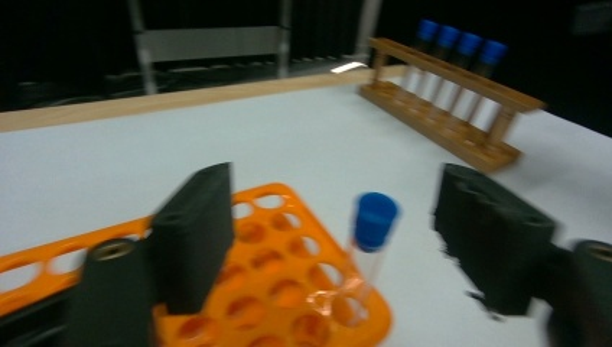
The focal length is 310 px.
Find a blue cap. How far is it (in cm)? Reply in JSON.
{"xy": [377, 213], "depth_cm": 11.3}
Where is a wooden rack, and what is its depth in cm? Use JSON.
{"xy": [477, 145], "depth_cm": 38.2}
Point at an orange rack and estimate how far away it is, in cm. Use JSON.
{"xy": [286, 260], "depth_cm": 17.3}
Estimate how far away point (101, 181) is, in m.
0.28
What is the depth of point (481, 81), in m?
0.35
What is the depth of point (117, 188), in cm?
27.5
